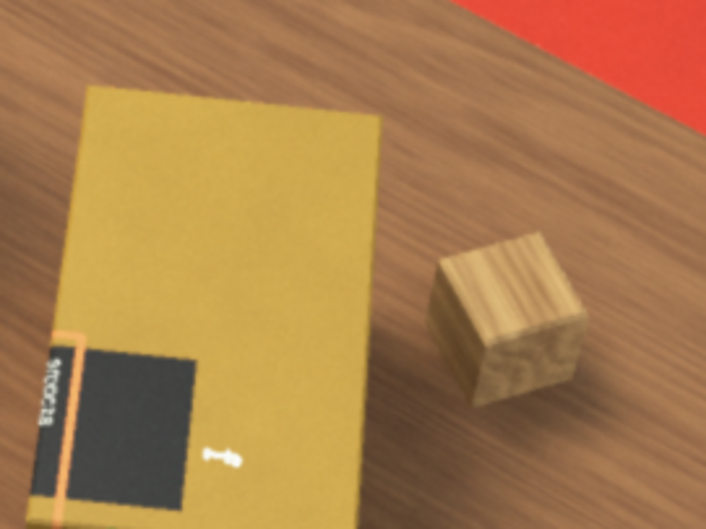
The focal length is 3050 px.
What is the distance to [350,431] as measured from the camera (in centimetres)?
66.1

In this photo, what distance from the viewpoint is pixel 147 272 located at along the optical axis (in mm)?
682

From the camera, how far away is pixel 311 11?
0.836 m

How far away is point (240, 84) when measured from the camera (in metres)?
0.817

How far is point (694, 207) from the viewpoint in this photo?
807 millimetres

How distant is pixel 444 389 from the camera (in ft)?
2.498

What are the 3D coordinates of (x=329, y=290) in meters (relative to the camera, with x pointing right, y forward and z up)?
(-0.005, 0.684, -0.006)

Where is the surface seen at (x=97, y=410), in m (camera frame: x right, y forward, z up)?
(-0.055, 0.657, -0.031)

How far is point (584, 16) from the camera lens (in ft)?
6.100

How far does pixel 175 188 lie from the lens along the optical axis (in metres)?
0.698

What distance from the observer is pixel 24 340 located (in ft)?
2.484
